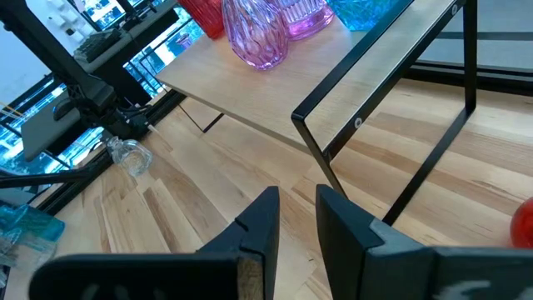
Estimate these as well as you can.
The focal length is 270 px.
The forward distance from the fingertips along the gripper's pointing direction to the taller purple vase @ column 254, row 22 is 6.9in.
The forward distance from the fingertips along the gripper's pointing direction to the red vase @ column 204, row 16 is 15.0in.
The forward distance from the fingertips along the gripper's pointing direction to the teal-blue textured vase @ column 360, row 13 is 6.3in.
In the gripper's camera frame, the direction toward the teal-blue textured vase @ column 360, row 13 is up.
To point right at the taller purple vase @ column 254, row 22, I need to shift 1.1in left and 3.1in up.
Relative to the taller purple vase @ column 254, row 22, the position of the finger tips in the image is lower.
